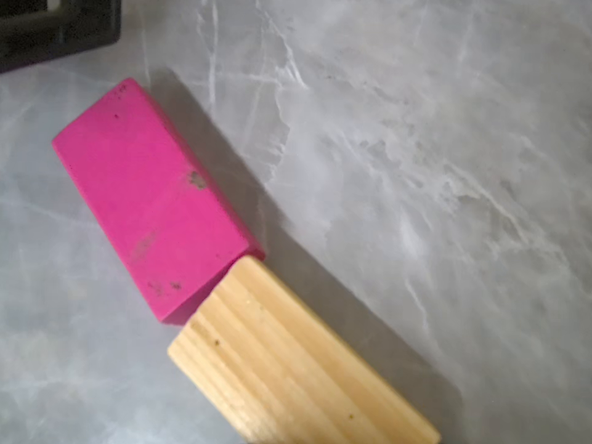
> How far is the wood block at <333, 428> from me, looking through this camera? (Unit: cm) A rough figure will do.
~9 centimetres
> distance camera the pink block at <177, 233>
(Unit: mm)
~103 millimetres
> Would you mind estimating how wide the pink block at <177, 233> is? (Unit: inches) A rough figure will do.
~1 inch
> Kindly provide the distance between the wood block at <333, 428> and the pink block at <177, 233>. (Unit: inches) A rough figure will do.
~2 inches
